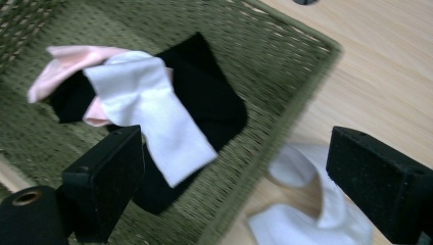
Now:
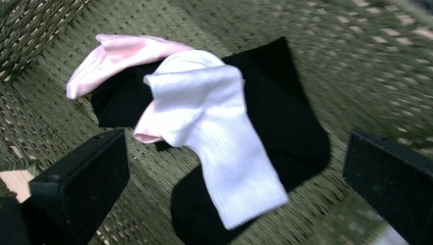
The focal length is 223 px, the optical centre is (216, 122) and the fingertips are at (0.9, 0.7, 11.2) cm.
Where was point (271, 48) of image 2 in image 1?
[190, 42]
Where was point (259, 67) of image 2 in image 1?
[184, 58]
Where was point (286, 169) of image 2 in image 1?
[214, 133]
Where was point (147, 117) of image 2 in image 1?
[94, 105]
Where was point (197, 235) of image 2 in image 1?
[149, 197]
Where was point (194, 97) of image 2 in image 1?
[127, 83]
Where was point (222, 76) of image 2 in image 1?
[146, 64]
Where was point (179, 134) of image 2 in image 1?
[121, 114]
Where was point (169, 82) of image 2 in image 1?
[103, 72]
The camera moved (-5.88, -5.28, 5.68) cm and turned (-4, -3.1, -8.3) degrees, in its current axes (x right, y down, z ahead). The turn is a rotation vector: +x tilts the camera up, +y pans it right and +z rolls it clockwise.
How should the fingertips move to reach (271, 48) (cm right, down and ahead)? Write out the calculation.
Match in image 1: (190, 42)
Lens distortion: small
Corrected for the turn = (190, 42) rotated by (4, 3.1, 8.3) degrees = (215, 22)
Shift in x = 215 - 271 = -56 px
Pixels from centre = 215 - 216 = -1 px
Depth = (focal length × move right - pixels from centre × move ahead) / shift = (223 × (-5.88) - (-1) × 5.68) / (-56) = (-1311.24 - (-5.68)) / (-56) = -1305.56 / (-56) = 23.3 cm
Right of the camera = (x - centre x) × depth / focal length = (271 - 216) × 23.3 / 223 = 5.7 cm
Down from the camera = (y - centre y) × depth / focal length = (48 - 122) × 23.3 / 223 = -7.7 cm
From the fingertips = (right, down, depth) - fingertips = (5.7, -7.7, 23.3) - (0.9, 0.7, 11.2) = (4.8, -8.4, 12.1) cm
Would closing now pinch that exact spot? no
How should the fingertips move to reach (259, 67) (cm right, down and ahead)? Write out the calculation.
Match in image 1: (184, 58)
Lens distortion: small
Corrected for the turn = (184, 58) rotated by (4, 3.1, 8.3) degrees = (206, 38)
Shift in x = 206 - 259 = -53 px
Pixels from centre = 206 - 216 = -10 px
Depth = (focal length × move right - pixels from centre × move ahead) / shift = (223 × (-5.88) - (-10) × 5.68) / (-53) = (-1311.24 - (-56.8)) / (-53) = -1254.44 / (-53) = 23.7 cm
Right of the camera = (x - centre x) × depth / focal length = (259 - 216) × 23.7 / 223 = 4.6 cm
Down from the camera = (y - centre y) × depth / focal length = (67 - 122) × 23.7 / 223 = -5.8 cm
From the fingertips = (right, down, depth) - fingertips = (4.6, -5.8, 23.7) - (0.9, 0.7, 11.2) = (3.7, -6.5, 12.5) cm
Would closing now pinch that exact spot? no
